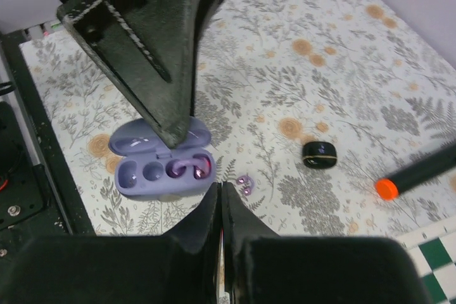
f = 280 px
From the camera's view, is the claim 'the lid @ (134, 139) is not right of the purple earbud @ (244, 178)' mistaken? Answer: No.
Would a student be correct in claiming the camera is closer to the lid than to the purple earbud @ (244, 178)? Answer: Yes.
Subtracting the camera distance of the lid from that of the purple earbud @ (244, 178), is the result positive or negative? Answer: Positive.
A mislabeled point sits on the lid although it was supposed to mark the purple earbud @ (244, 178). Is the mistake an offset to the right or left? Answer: Left.
